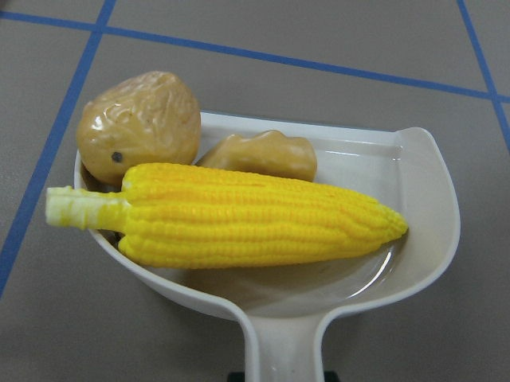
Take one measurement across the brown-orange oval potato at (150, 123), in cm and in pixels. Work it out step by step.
Real size ≈ 6.9 cm
Edge pixels: (78, 146), (199, 108)
Size in pixels = √((199 - 78)² + (146 - 108)²) = 127 px
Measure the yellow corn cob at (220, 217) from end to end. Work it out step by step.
Real size ≈ 20.8 cm
Edge pixels: (46, 209), (406, 227)
Size in pixels = √((406 - 46)² + (227 - 209)²) = 360 px
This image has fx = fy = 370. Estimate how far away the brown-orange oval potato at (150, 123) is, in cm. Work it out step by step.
Depth = focal length · real size / size in pixels = 370 · 6.9 / 127 = 20.1 cm
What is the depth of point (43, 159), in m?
0.266
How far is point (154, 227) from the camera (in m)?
0.169
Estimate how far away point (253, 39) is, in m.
0.362
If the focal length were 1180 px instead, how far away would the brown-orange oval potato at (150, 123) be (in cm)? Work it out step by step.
Depth = focal length · real size / size in pixels = 1180 · 6.9 / 127 = 64.1 cm
